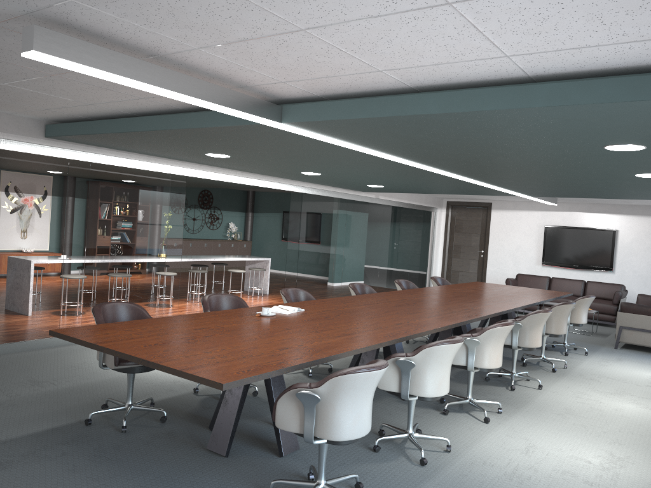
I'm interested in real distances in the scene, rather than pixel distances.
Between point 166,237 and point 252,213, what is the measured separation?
938 cm

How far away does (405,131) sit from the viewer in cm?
358

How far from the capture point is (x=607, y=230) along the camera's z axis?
10730 millimetres

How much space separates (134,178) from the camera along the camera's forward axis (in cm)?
624

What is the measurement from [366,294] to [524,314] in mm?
5795

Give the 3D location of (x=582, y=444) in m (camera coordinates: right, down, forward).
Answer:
(1.79, 1.40, 3.94)

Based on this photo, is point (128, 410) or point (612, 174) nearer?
point (128, 410)

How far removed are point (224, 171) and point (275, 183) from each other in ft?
3.63

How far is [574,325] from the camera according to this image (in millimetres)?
7065

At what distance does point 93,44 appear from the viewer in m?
2.53

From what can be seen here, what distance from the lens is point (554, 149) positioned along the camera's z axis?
152 inches

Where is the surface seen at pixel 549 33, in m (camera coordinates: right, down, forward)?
(0.86, -0.81, 2.16)

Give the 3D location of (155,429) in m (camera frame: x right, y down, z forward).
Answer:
(-1.10, 1.20, 3.65)

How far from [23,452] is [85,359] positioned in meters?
2.13

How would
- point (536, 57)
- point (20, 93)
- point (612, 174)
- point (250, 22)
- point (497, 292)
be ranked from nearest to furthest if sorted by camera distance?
1. point (250, 22)
2. point (536, 57)
3. point (20, 93)
4. point (612, 174)
5. point (497, 292)

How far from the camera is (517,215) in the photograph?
11.8 m

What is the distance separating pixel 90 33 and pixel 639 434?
449 centimetres

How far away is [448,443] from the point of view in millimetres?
3613

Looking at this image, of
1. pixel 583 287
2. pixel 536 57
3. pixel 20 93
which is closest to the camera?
pixel 536 57

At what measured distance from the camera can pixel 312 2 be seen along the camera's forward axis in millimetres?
2023

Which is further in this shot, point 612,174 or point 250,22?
point 612,174

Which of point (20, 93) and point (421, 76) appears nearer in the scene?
point (421, 76)

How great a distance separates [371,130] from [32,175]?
349cm
